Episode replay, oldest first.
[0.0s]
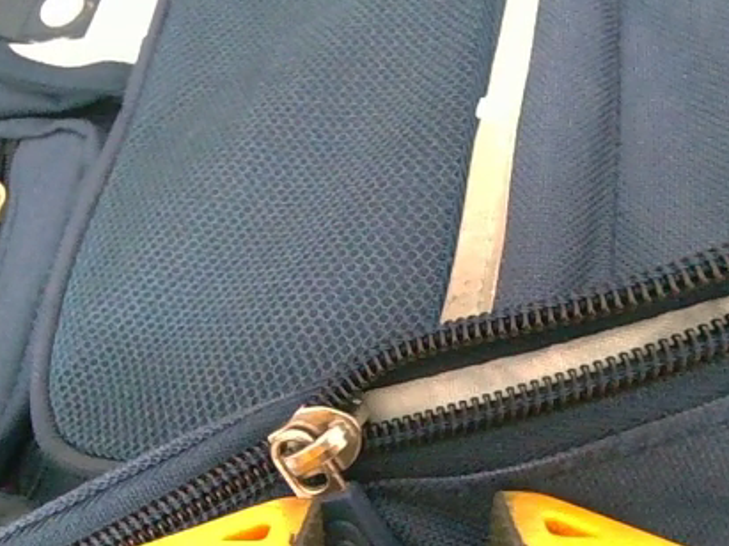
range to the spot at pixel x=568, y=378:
8.8 centimetres
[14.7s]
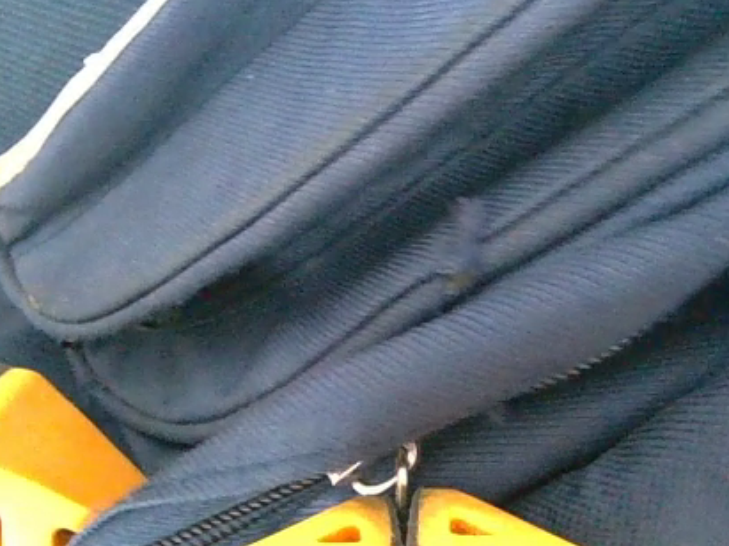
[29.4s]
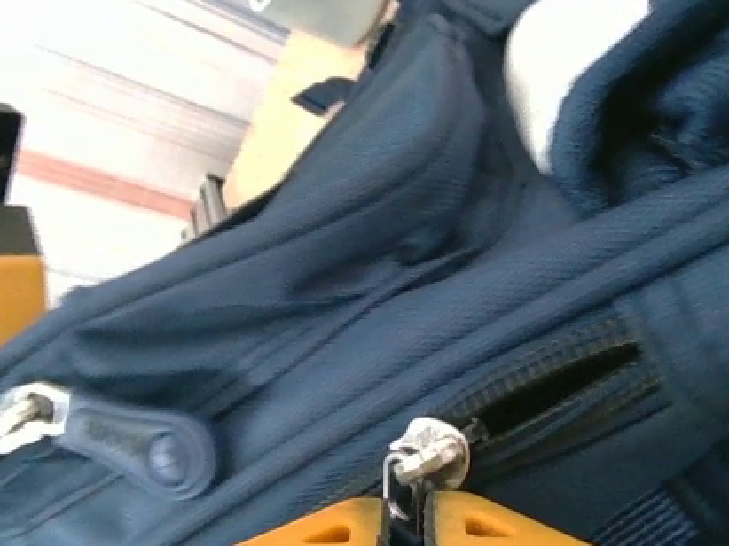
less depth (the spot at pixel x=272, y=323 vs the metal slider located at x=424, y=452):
the metal slider located at x=424, y=452
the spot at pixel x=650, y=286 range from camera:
11.7 centimetres
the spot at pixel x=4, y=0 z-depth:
62.1 centimetres
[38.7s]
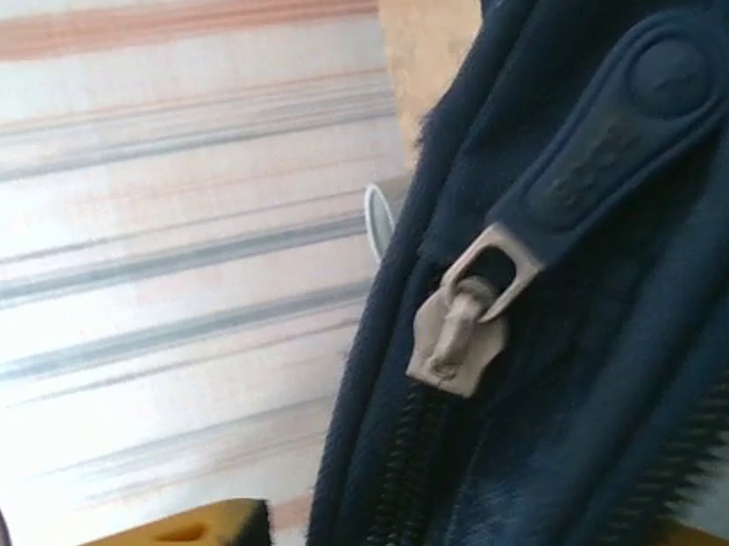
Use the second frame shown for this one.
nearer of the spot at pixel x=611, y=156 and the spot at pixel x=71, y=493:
the spot at pixel x=611, y=156
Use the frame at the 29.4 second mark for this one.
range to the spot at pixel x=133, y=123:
71.6 centimetres
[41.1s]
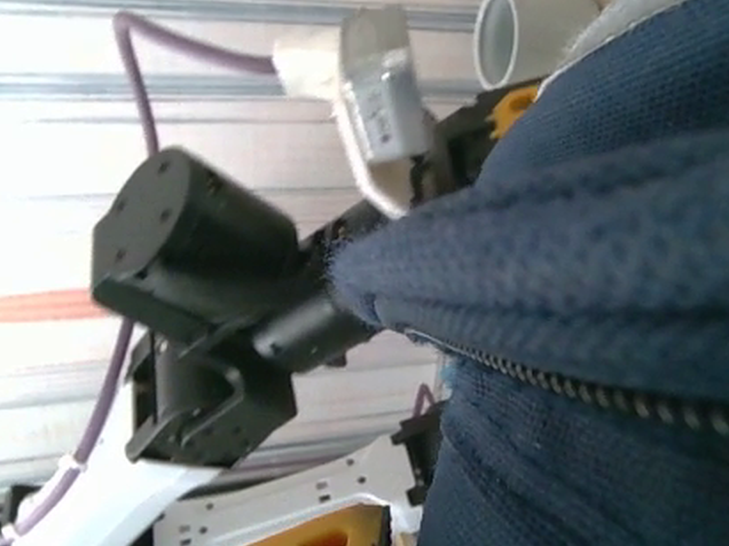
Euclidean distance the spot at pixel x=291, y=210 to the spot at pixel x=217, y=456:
41.6 centimetres
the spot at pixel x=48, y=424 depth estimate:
79.1 centimetres
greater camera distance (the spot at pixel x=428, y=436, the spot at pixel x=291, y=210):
the spot at pixel x=291, y=210
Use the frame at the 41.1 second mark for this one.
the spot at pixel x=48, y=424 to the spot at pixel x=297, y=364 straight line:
57.7 centimetres
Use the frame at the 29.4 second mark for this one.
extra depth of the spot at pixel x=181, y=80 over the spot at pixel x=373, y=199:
57.0 centimetres
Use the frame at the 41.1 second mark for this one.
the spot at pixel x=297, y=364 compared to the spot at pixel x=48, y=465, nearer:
the spot at pixel x=297, y=364
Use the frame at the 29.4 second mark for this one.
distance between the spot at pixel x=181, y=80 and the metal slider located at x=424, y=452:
66.6 centimetres
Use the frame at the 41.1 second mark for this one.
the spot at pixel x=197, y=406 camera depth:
33.3 centimetres
